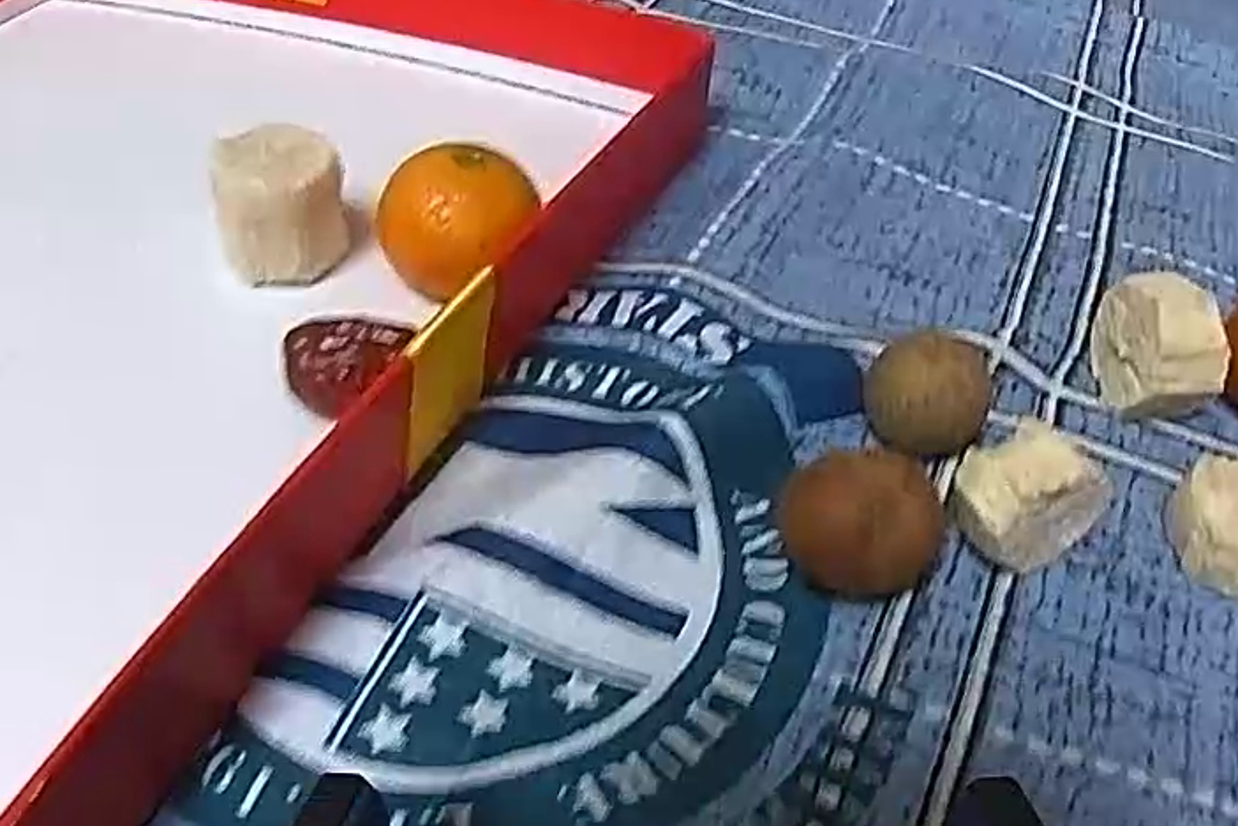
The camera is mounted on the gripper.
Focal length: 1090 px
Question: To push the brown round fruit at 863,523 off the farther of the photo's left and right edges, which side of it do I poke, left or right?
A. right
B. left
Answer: A

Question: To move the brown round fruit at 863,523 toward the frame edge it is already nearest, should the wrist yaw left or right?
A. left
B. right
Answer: A

